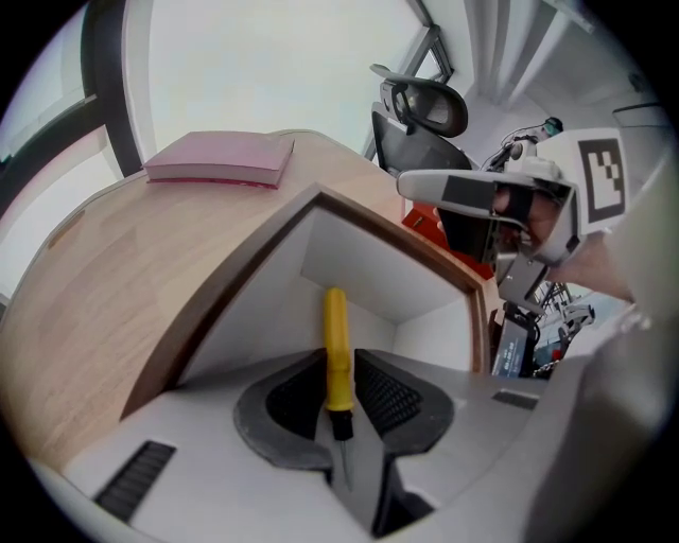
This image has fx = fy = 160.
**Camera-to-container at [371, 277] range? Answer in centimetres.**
The depth is 11.3 centimetres.

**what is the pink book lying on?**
the pink book is on the wooden table.

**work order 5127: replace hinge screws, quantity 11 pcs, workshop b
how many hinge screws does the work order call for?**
11 pcs

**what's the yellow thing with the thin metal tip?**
a screwdriver

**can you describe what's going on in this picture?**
a gripper is holding a yellow tool over an open box with a white inside and brown rim, which sits on a light wooden table. a pink book lies on the table behind it, and bright windows are in the background. on the right there's a hand on another gripper with a black and white marker, plus an office chair and some clutter.

